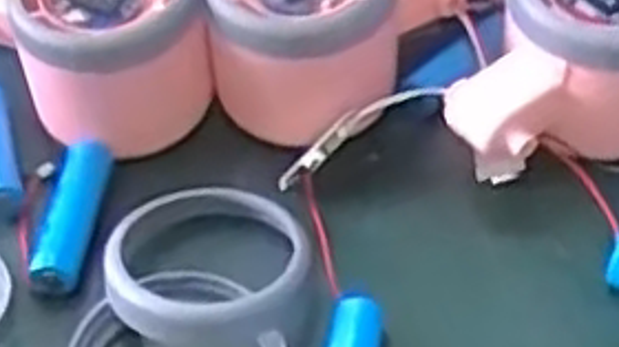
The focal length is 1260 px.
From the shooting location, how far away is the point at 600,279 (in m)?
0.354

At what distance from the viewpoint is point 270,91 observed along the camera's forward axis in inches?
14.42

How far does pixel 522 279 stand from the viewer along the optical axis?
35.8 cm

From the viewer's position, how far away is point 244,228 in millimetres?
374

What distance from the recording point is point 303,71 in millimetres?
356

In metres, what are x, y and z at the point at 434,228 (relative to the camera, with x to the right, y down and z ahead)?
(0.037, 0.016, 0.371)

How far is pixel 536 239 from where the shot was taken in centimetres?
36.6

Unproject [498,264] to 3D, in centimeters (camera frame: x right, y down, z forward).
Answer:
(5.4, 2.6, 36.1)

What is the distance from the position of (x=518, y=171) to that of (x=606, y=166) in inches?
1.05

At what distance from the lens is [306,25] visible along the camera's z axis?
0.362 meters

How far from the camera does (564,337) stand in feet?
1.132

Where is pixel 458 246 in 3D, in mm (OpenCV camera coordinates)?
(43, 21, 366)

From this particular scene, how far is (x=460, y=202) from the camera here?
14.86 inches

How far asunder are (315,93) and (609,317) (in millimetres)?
103

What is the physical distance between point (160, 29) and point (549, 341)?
0.457 feet

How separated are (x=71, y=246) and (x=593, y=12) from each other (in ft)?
0.538

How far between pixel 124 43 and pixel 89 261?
63 millimetres

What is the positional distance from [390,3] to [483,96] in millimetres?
39
